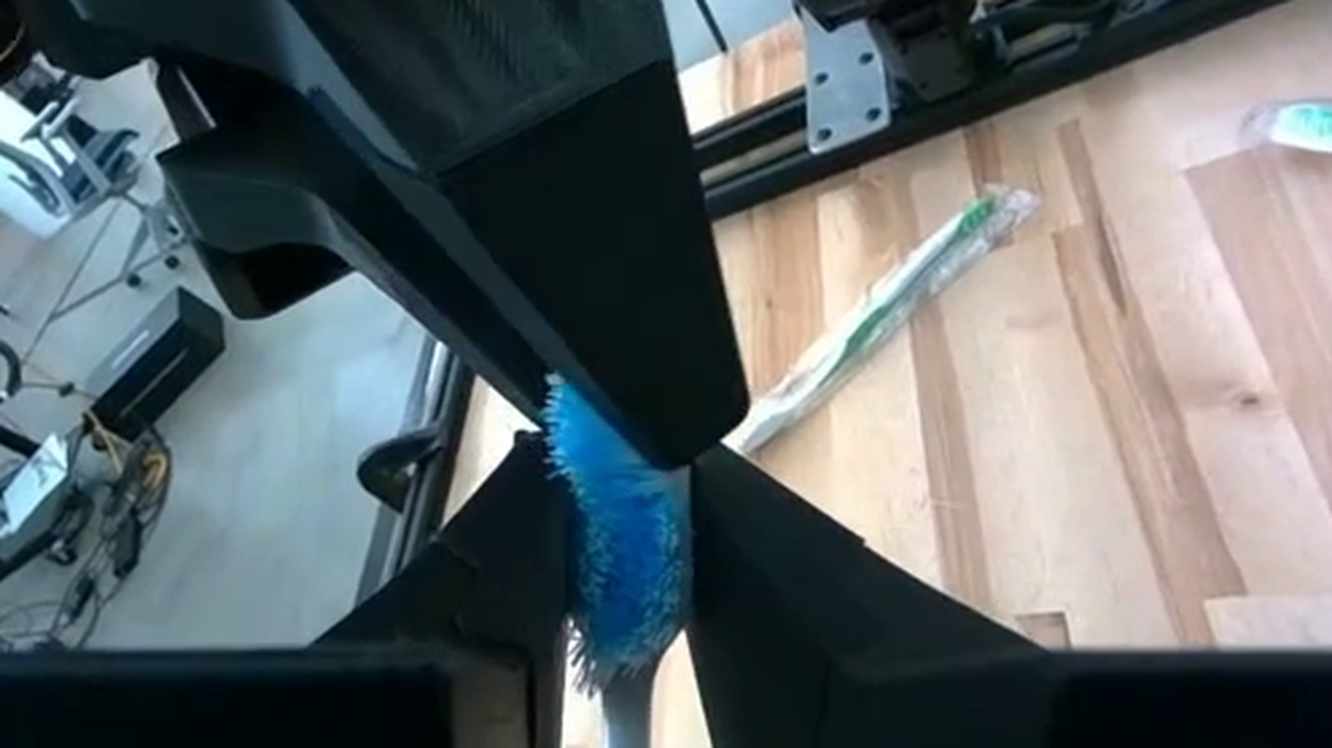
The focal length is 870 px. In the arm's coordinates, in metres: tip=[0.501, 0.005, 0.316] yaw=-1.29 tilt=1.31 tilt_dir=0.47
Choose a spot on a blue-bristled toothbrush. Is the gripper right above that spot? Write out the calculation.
Blue-bristled toothbrush: at (612, 539)
Spot straight below the gripper: (621, 470)
Error right in the picture ≈ 0.005 m
Error up in the picture ≈ -0.019 m
Picture right, in the arm's axes = (cos(yaw), sin(yaw)) = (cos(-1.29), sin(-1.29)) = (0.277, -0.961)
Picture up, in the arm's axes = (-sin(yaw), cos(yaw)) = (0.961, 0.277)
Move = error right × picture right + error up × picture up = 0.005 × (0.277, -0.961) + (-0.019) × (0.961, 0.277) = (-0.017, -0.010) m
Goal = tip + move = (0.501, 0.005) + (-0.017, -0.010) = (0.484, -0.005) m
Distance to move = √((-0.017)² + (-0.010)²) = 0.01972 m
Lined up (within 0.02 m)? 0.01972 < 0.02, so yes
